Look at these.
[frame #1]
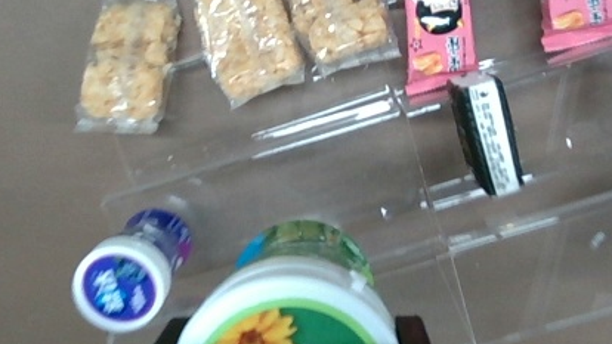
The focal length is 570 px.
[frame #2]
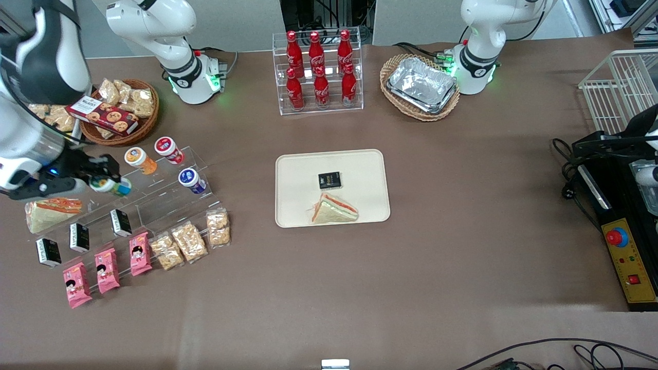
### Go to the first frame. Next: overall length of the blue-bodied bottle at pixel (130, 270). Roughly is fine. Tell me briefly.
Looks like 10 centimeters.

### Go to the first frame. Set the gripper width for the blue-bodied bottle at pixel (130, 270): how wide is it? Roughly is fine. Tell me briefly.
I'd say 5 centimeters.

